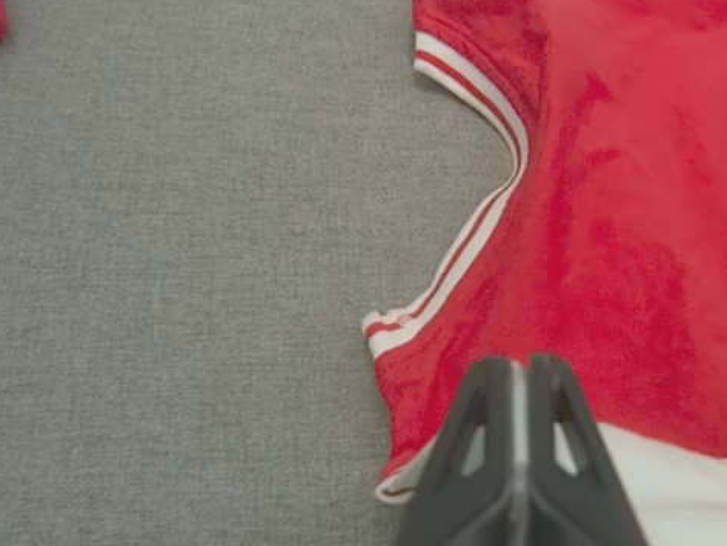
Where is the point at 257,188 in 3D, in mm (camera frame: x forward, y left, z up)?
(281, 36, 30)

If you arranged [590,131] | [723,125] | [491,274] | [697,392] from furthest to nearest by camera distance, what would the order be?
[723,125] → [590,131] → [491,274] → [697,392]

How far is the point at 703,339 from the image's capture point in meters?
0.226

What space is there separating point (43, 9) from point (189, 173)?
0.362 feet

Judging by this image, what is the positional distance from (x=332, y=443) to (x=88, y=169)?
0.134 meters

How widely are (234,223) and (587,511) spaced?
0.212m

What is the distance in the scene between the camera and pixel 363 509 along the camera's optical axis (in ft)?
0.727

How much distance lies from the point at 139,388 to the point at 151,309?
0.027 meters

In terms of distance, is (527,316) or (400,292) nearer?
(527,316)

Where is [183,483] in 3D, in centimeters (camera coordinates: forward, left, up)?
(22.6, 5.2, -6.2)

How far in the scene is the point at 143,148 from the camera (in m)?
0.291

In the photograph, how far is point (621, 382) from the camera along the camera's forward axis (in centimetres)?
22.4

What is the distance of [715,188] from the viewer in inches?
10.81

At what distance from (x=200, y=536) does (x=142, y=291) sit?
83 mm

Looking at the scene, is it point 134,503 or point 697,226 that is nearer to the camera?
point 134,503

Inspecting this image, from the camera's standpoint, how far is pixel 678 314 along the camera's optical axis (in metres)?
0.229

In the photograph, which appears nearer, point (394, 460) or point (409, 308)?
point (394, 460)

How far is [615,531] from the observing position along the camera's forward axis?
73 mm

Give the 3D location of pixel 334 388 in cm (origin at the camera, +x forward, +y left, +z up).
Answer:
(24.0, 0.9, -3.6)

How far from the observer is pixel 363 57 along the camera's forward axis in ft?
1.057

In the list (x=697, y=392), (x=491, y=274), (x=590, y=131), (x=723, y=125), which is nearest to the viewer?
(x=697, y=392)

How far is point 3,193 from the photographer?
280mm

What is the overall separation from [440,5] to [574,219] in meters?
0.109
